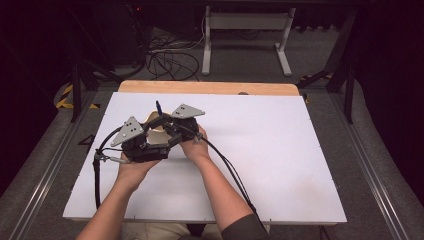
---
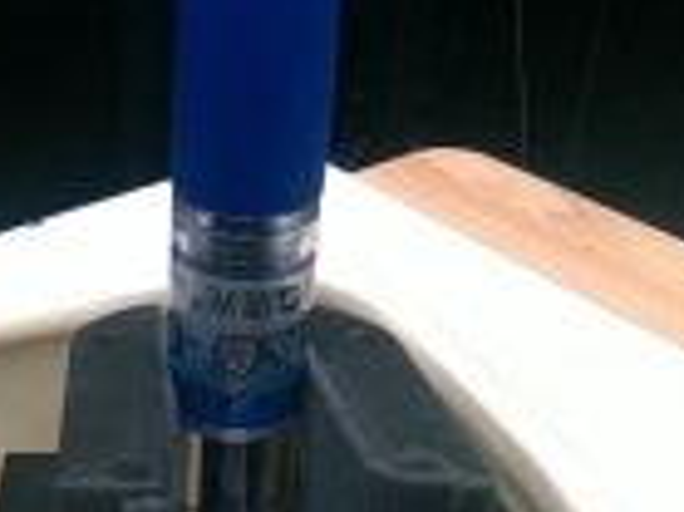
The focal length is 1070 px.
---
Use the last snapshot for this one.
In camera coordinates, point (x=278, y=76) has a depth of 6.8 cm.
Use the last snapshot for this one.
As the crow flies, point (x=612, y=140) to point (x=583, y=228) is 103.6 cm.
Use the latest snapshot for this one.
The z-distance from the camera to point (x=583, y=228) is 47.2 cm.
